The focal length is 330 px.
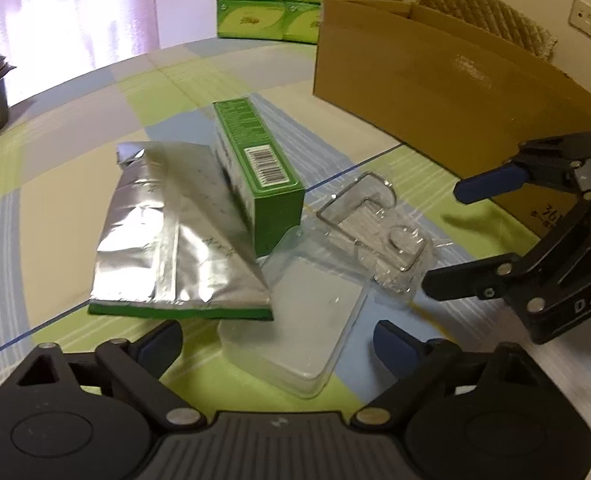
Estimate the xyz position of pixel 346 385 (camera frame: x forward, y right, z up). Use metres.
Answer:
(0.156, 0.027, -0.076)

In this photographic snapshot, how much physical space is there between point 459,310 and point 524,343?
58mm

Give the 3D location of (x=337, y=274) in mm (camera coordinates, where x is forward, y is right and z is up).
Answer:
(205, 27, -22)

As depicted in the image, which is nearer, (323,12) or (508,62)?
(508,62)

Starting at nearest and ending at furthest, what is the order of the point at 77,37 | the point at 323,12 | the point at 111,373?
the point at 111,373 < the point at 323,12 < the point at 77,37

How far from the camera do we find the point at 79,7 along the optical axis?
782mm

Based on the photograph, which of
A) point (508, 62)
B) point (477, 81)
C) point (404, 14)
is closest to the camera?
point (508, 62)

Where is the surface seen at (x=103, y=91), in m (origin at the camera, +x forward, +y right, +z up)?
(0.362, -0.266, 0.210)

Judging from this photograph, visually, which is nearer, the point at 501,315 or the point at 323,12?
the point at 501,315

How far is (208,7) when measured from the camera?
2.870 feet

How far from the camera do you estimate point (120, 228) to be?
14.0 centimetres

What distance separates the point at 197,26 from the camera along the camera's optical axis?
0.96 m

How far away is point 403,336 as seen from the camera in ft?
0.39

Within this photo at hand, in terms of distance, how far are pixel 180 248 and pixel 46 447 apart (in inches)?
4.34

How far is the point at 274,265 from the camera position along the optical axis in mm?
203

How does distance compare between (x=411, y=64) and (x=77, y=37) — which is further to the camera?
(x=77, y=37)

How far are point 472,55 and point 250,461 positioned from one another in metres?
0.30

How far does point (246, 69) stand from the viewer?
0.42 metres

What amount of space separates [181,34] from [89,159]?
1055 mm

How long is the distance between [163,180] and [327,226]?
0.12 meters

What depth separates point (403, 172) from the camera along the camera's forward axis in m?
0.29

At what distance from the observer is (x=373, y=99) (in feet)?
1.03

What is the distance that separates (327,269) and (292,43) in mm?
496
